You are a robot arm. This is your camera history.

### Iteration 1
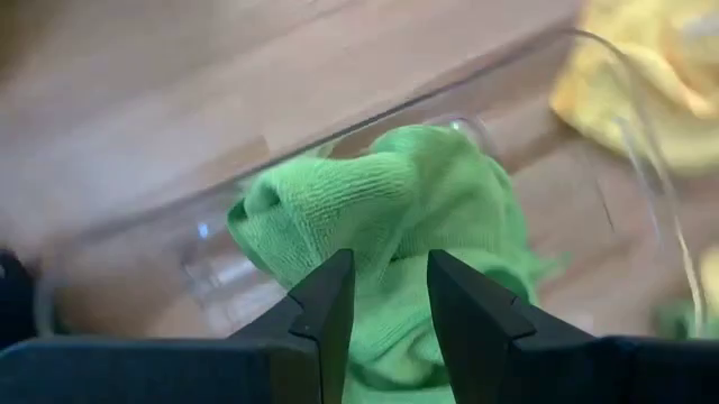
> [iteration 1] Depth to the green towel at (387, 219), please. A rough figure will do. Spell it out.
one hundred fifty-nine millimetres
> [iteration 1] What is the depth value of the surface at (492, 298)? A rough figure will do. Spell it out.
seventy-four millimetres

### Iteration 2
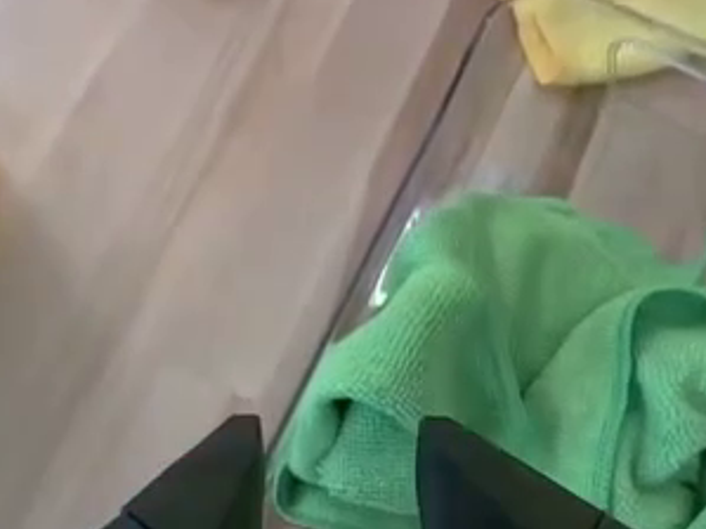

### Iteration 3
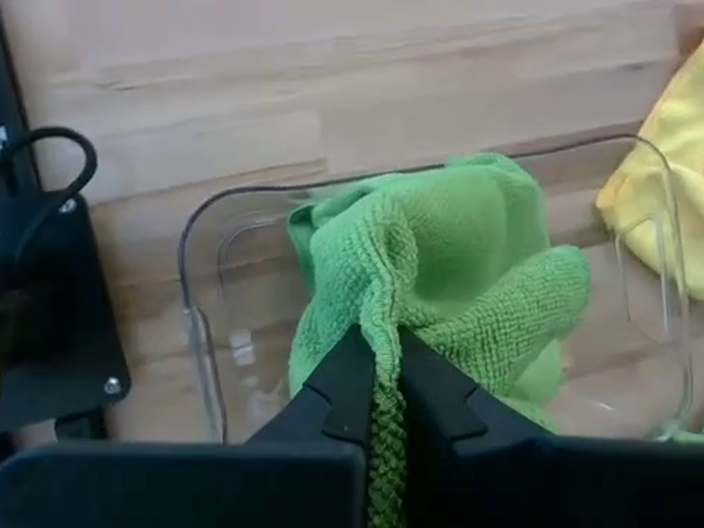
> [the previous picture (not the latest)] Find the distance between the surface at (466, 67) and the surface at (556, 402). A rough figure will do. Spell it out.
one hundred ninety millimetres

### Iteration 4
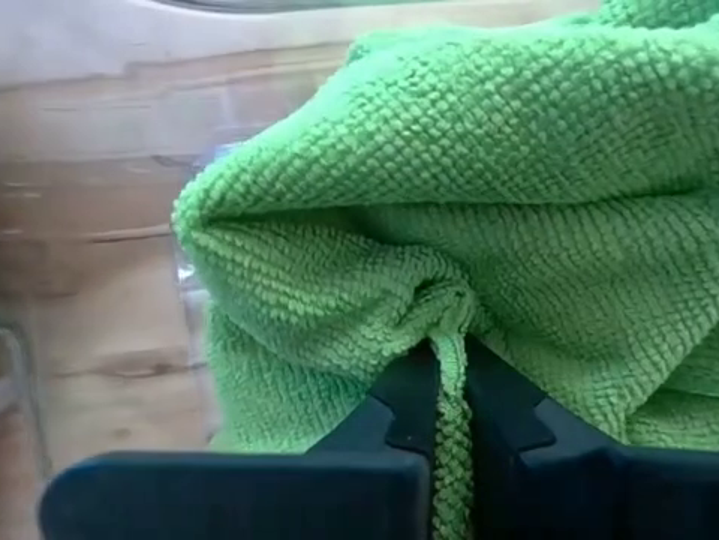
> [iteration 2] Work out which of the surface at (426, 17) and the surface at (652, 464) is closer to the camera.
the surface at (652, 464)
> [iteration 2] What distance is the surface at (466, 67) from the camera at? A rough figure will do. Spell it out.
three hundred eighty-four millimetres
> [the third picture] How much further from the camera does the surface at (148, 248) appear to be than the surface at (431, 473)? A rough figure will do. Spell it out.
two hundred twenty-eight millimetres
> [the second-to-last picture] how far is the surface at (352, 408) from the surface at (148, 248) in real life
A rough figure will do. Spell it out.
two hundred sixty-five millimetres
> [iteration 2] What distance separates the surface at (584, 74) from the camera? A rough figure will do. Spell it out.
three hundred eighty-two millimetres
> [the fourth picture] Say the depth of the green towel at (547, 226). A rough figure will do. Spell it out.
ninety-one millimetres
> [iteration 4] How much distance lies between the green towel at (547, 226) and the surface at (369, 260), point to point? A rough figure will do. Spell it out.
thirty-five millimetres
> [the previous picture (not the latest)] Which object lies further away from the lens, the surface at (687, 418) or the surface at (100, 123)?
the surface at (687, 418)
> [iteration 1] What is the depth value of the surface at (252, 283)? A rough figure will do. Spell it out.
two hundred forty-one millimetres
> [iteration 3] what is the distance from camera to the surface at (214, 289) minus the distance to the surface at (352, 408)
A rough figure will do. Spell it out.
two hundred forty millimetres
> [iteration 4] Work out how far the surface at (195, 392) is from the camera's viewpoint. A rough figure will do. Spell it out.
one hundred eighty-six millimetres
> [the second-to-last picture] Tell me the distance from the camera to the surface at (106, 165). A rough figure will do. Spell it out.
two hundred eighty-eight millimetres
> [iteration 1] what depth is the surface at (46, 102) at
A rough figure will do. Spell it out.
two hundred thirteen millimetres
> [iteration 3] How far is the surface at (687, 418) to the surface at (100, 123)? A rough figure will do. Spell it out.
five hundred millimetres
